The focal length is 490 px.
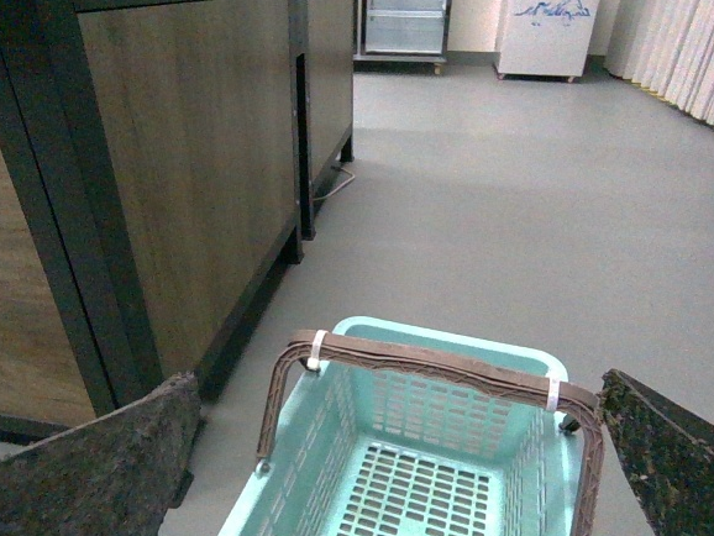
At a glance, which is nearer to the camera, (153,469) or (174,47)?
(153,469)

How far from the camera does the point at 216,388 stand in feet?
2.554

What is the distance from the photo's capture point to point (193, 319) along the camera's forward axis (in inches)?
24.33

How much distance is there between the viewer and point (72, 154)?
15.14 inches

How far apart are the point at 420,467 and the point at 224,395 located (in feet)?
1.059

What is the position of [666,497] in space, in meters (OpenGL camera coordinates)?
(0.050, -0.037, -0.080)

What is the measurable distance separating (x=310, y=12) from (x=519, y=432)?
3.112ft

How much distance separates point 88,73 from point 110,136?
57 millimetres

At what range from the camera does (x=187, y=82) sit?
0.562m

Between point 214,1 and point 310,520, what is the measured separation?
0.629m

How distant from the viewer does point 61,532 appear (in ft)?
0.202

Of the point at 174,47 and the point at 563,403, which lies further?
the point at 174,47

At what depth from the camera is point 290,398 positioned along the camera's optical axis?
0.449 meters

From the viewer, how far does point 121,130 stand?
442 mm

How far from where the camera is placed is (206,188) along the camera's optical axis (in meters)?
0.635

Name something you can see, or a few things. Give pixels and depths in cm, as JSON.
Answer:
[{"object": "wooden cabinet", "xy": [184, 166], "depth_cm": 56.9}]

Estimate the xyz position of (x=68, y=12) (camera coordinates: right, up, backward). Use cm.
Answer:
(-21.4, 18.9, -36.3)
